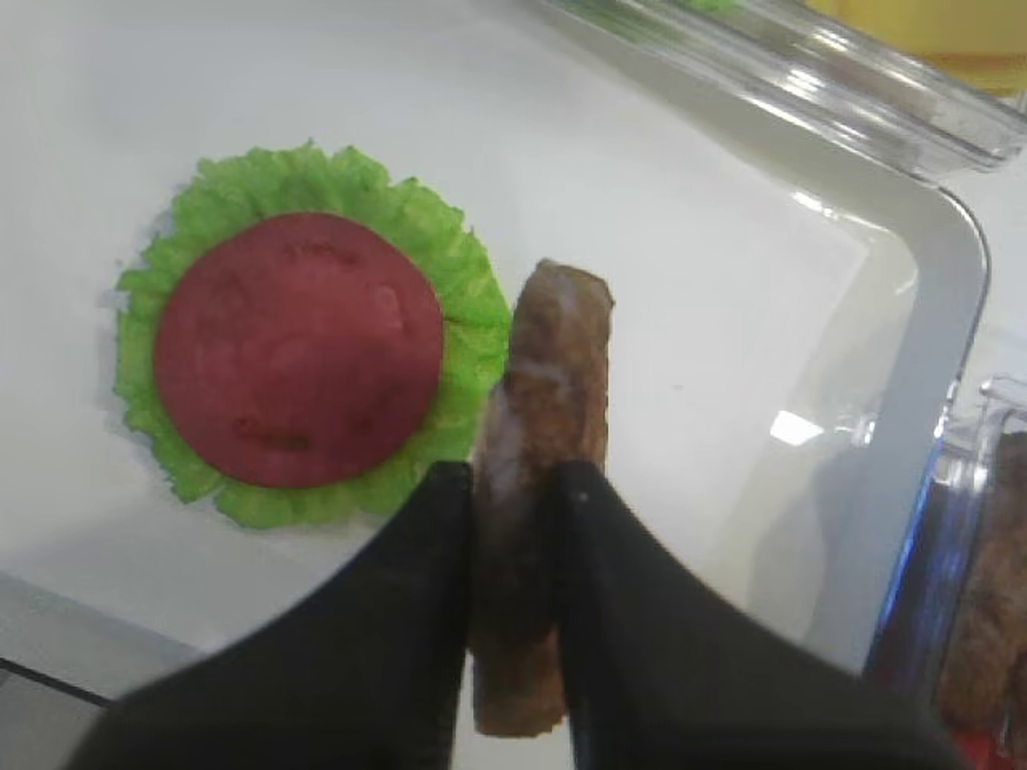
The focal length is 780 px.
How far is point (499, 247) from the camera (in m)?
0.27
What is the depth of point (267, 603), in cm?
24.7
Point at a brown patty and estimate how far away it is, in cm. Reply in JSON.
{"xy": [538, 466], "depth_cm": 11.6}
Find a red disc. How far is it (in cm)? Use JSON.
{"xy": [297, 347], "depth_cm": 23.2}
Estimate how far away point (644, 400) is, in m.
0.28
